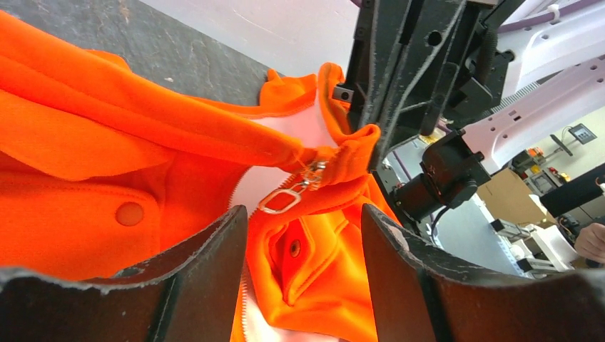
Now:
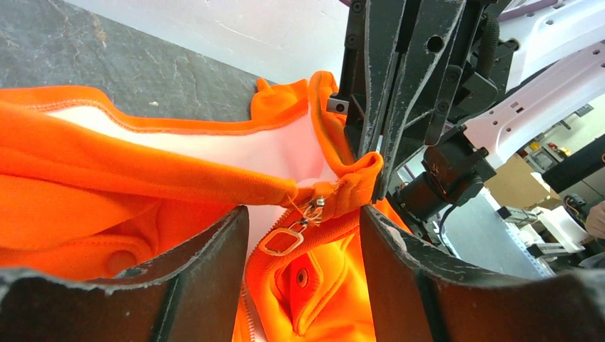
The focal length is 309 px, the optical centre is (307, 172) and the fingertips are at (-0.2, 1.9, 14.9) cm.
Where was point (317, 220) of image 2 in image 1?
[316, 184]
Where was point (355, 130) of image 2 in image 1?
[357, 114]
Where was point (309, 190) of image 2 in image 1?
[312, 151]
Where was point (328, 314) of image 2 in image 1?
[317, 288]
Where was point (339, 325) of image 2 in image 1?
[327, 300]
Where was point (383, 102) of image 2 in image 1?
[384, 85]
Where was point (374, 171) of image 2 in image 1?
[372, 140]
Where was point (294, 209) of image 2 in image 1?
[296, 173]
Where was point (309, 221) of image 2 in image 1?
[308, 184]
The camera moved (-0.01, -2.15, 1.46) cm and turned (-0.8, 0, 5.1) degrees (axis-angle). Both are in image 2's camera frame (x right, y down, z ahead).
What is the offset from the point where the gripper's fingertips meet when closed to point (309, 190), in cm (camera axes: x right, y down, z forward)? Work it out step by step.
In image 1: (312, 151)
Lens distortion: small
Corrected for the turn = (312, 151) rotated by (0.8, 0, -5.1) degrees = (310, 146)
Disparity in y = 146 - 190 = -44 px
Pixels from centre = 146 - 172 = -26 px
Depth = (focal length × move down - pixels from centre × move ahead) / disparity = (309 × (-2.15) - (-26) × 1.46) / (-44) = (-664.35 - (-37.96)) / (-44) = -626.39 / (-44) = 14.2 cm
Right of the camera = (x - centre x) × depth / focal length = (309 - 307) × 14.2 / 309 = 0.1 cm
Down from the camera = (y - centre y) × depth / focal length = (190 - 172) × 14.2 / 309 = 0.8 cm
Offset = (right, down, depth) - fingertips = (0.1, 0.8, 14.2) - (-0.2, 1.9, 14.9) = (0.3, -1.1, -0.7) cm
Between the fingers? maybe
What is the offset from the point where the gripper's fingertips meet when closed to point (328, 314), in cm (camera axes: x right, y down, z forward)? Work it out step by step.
In image 1: (317, 288)
Lens distortion: small
Corrected for the turn = (317, 288) rotated by (0.8, 0, -5.1) degrees = (327, 282)
Disparity in y = 282 - 314 = -32 px
Pixels from centre = 282 - 172 = 110 px
Depth = (focal length × move down - pixels from centre × move ahead) / disparity = (309 × (-2.15) - 110 × 1.46) / (-32) = (-664.35 - 160.6) / (-32) = -824.95 / (-32) = 25.8 cm
Right of the camera ≈ 1.8 cm
Down from the camera ≈ 12.0 cm
Offset = (right, down, depth) - fingertips = (1.8, 12.0, 25.8) - (-0.2, 1.9, 14.9) = (2.0, 10.1, 10.9) cm
Between the fingers? no
